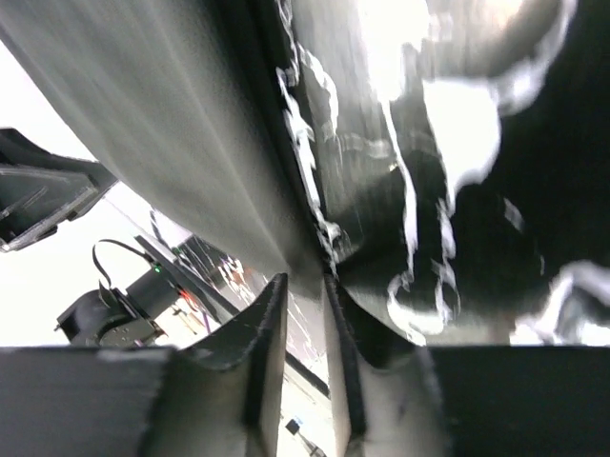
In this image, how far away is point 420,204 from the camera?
8.4 centimetres

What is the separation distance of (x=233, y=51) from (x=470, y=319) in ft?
0.296

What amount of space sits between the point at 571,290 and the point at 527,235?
0.54 inches

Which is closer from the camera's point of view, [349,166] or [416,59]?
[416,59]

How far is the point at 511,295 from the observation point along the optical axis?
82 millimetres

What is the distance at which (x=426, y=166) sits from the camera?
7.6 cm

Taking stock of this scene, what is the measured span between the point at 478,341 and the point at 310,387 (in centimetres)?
27.8

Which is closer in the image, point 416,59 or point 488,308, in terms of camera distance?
point 416,59

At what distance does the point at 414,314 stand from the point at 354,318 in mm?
32

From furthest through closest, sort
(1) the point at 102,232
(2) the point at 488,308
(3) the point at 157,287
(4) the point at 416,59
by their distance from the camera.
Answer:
(1) the point at 102,232 → (3) the point at 157,287 → (2) the point at 488,308 → (4) the point at 416,59

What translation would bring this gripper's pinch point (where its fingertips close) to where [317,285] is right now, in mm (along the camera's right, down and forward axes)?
(5, 2, 1)

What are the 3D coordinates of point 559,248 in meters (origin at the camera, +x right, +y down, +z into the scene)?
(0.045, 0.003, 0.066)

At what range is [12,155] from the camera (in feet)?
1.077

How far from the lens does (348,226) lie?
113 millimetres

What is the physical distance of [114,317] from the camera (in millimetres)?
466

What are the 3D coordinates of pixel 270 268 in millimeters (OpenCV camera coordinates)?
(-17, 16, 160)

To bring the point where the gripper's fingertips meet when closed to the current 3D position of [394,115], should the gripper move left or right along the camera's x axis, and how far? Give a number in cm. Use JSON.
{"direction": "right", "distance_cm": 1.8}

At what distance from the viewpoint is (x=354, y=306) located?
10.7 cm

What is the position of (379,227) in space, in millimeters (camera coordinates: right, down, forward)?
(19, -1, 101)

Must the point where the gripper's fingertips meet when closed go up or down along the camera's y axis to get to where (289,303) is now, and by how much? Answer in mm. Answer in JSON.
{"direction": "down", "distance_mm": 21}

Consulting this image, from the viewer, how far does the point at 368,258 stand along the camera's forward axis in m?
0.117

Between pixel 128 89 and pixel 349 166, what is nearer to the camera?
pixel 349 166

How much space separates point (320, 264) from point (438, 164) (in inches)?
2.97

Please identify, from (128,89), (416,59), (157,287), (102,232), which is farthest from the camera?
(102,232)

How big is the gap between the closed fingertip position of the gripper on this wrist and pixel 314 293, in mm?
11

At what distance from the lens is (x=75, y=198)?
0.935 ft

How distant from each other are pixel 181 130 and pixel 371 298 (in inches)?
3.55
